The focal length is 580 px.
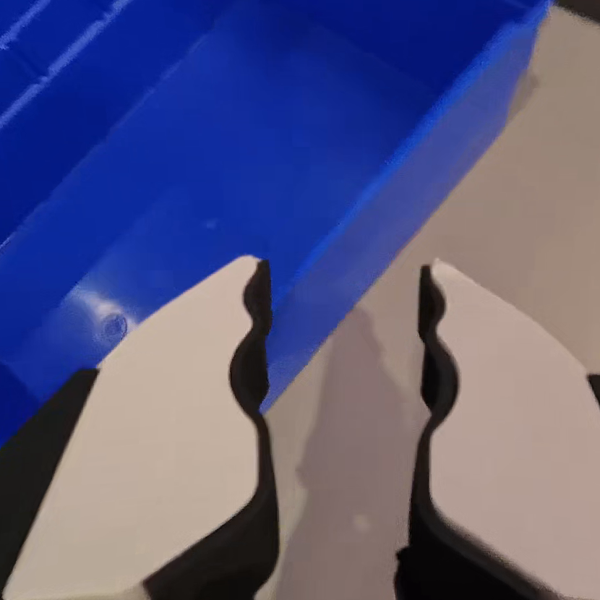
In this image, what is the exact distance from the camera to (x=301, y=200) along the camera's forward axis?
0.312 metres

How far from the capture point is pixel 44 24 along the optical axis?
0.971 feet

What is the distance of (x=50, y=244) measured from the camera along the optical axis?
0.341 m

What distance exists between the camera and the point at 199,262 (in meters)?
0.315

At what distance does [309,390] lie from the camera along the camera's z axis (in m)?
0.280

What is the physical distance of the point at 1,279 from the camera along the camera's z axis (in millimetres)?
341

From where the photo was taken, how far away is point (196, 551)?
66mm

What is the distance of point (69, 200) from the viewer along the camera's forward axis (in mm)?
347

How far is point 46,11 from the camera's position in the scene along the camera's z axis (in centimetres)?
29.3
